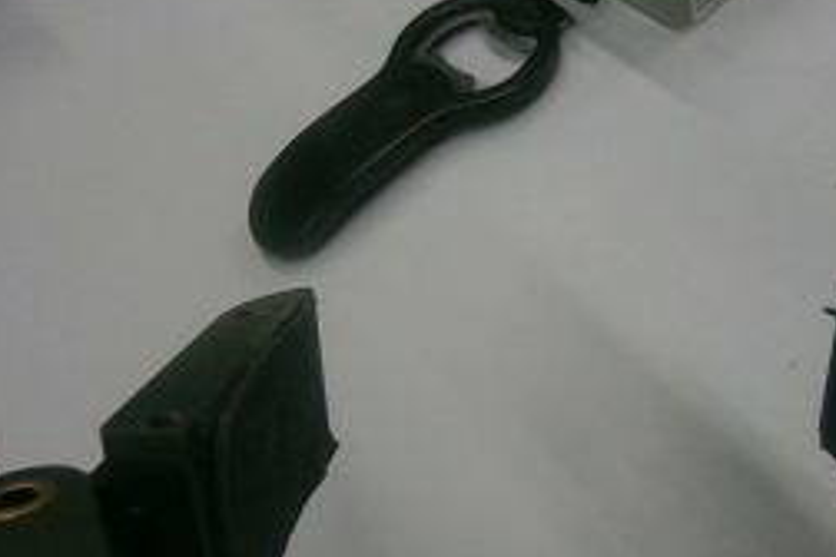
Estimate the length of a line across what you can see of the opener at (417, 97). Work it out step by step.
Physical size ≈ 9.7 cm
Edges: (249, 213), (552, 5)
Size in pixels = √((552 - 249)² + (213 - 5)²) = 368 px
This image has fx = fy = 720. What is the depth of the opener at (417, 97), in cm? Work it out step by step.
Distance = focal length · physical size / size in pixels = 720 · 9.7 / 368 = 19.0 cm
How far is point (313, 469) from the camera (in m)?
0.095
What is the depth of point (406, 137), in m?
0.179
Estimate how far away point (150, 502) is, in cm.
6.7
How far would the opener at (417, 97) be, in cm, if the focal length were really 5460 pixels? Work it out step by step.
Distance = focal length · physical size / size in pixels = 5460 · 9.7 / 368 = 143.9 cm
